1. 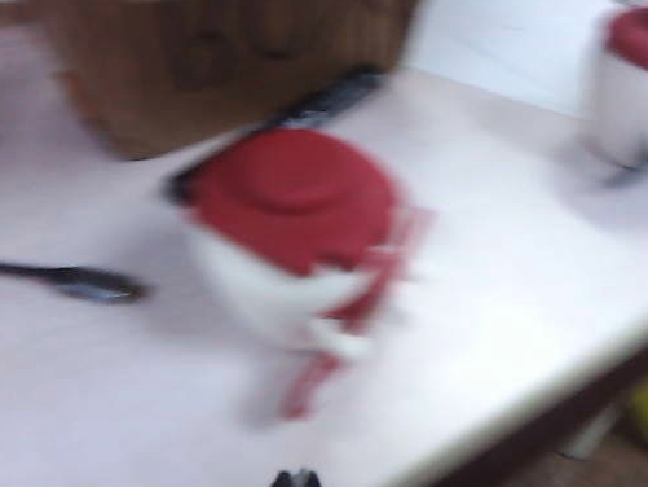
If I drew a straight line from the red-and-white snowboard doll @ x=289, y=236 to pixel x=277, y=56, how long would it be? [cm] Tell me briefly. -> Taking depth into account, the red-and-white snowboard doll @ x=289, y=236 and pixel x=277, y=56 are 16.4 cm apart.
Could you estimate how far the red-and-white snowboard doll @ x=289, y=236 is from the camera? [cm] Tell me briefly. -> The camera is separated from the red-and-white snowboard doll @ x=289, y=236 by 16.3 cm.
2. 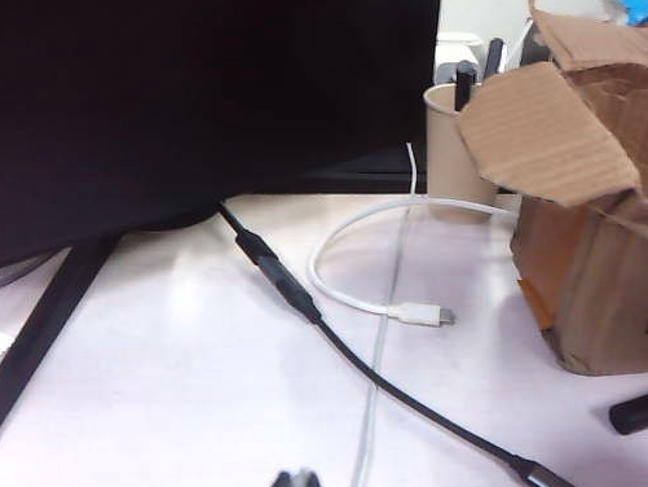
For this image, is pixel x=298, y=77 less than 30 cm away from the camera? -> Nope
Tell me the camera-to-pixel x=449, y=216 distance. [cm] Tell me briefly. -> Measured from the camera, pixel x=449, y=216 is 46.5 cm away.
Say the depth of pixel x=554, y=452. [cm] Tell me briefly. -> Relative to the camera, pixel x=554, y=452 sits at a depth of 27.1 cm.
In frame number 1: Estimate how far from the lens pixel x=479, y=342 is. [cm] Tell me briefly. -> In camera coordinates, pixel x=479, y=342 has a depth of 21.7 cm.
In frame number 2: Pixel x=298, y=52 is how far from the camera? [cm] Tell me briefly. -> Looking through the camera, pixel x=298, y=52 is about 37.5 cm away.
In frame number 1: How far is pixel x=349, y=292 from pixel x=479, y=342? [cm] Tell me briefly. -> The Euclidean distance from pixel x=349, y=292 to pixel x=479, y=342 measures 7.2 cm.
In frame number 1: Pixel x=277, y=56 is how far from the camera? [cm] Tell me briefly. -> Along the camera's viewing axis, pixel x=277, y=56 is 29.9 cm out.
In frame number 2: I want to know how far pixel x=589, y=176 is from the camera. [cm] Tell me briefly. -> Measured from the camera, pixel x=589, y=176 is 23.5 cm away.
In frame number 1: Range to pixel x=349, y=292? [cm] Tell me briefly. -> The z-distance from the camera to pixel x=349, y=292 is 17.0 cm.
